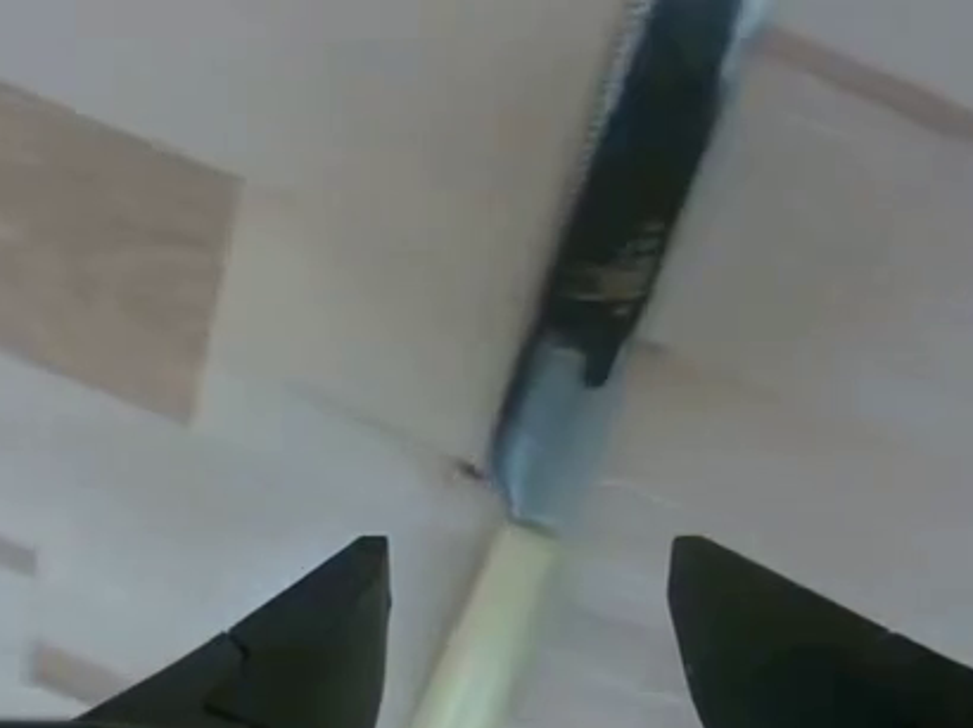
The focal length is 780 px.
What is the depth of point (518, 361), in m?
0.122
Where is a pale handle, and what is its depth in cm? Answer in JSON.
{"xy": [463, 707], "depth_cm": 15.4}
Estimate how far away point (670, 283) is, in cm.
11.3
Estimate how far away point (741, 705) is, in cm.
8.6
